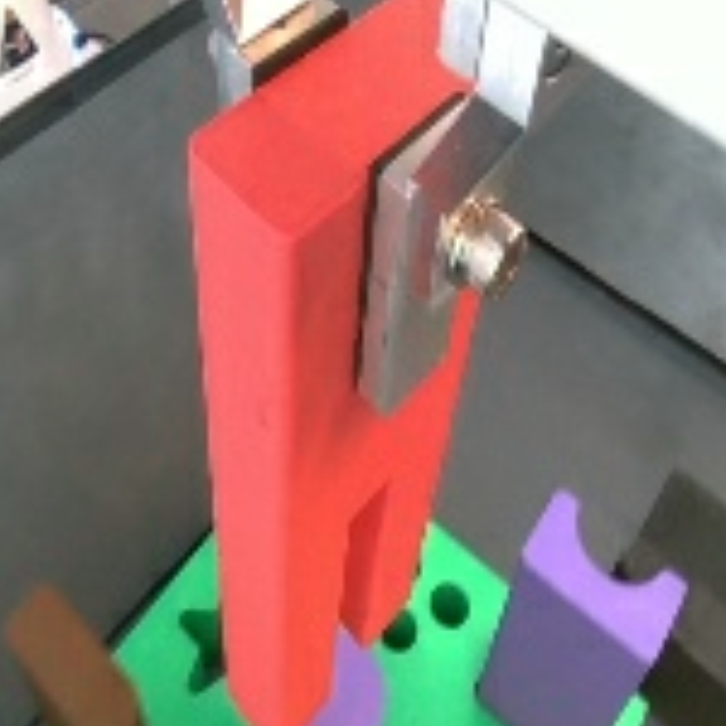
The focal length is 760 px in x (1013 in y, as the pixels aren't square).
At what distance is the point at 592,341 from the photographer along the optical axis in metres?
0.61

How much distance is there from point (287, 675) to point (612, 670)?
16.8cm

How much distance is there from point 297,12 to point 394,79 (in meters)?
0.02

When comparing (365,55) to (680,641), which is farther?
(680,641)

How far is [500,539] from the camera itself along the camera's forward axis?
50.2cm

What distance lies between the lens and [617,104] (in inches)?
25.13

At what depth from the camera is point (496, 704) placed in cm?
37.9

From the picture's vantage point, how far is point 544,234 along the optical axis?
65.6cm

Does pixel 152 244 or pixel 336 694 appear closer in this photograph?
pixel 336 694

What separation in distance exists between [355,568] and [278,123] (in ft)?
0.42

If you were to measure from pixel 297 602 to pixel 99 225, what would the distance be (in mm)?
315

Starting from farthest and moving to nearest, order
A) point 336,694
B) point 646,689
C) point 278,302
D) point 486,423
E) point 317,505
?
point 486,423, point 646,689, point 336,694, point 317,505, point 278,302

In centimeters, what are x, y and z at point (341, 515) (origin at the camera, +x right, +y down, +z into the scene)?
(-0.5, 2.7, 17.9)

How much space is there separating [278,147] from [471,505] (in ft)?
1.34

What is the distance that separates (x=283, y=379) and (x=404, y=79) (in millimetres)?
46

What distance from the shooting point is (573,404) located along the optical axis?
1.869 feet

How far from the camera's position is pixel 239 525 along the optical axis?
0.17 meters

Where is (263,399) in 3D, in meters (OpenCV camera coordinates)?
(-0.019, 0.005, 0.140)

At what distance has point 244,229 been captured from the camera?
4.87 inches

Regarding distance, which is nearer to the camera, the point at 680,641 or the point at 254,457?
the point at 254,457

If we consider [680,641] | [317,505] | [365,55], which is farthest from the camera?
[680,641]

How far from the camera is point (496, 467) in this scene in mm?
534

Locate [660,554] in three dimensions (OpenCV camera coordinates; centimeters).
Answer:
(19.0, 9.3, 49.6)
